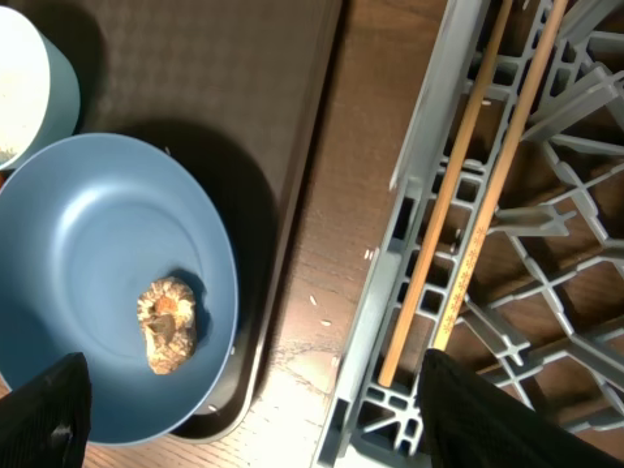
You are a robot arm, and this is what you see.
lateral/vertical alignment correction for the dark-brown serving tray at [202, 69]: 1.6 inches to the left and 2.0 inches up
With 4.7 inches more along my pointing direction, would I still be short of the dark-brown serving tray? yes
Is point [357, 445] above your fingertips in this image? no
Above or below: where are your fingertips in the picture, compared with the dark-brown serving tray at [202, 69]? below
